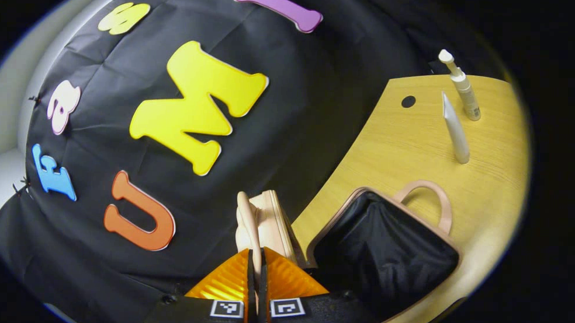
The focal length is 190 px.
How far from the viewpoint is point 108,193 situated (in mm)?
397

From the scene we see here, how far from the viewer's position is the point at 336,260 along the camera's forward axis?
36.9 centimetres

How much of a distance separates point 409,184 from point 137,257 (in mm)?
924

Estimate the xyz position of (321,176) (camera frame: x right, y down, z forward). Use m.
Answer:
(0.109, 0.055, 0.585)

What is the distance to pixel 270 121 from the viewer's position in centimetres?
48.8

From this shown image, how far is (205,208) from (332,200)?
38.8cm

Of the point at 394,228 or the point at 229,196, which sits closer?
the point at 394,228

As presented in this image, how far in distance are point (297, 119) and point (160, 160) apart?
1.356ft

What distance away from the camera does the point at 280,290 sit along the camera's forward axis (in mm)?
77

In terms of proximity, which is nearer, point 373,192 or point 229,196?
point 373,192

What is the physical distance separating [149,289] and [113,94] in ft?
2.987

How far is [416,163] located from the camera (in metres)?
0.384

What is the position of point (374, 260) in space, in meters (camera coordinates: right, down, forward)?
(0.192, 0.227, 0.301)

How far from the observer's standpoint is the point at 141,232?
1.473 ft

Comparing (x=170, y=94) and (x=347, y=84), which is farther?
(x=347, y=84)

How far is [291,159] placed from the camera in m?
0.535

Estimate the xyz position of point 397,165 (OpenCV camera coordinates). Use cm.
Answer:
(29.6, 1.0, 43.5)

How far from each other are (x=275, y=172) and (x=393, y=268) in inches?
16.46

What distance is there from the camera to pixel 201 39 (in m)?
0.381

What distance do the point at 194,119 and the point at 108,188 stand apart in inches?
16.48

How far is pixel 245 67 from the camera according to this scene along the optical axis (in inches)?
17.08
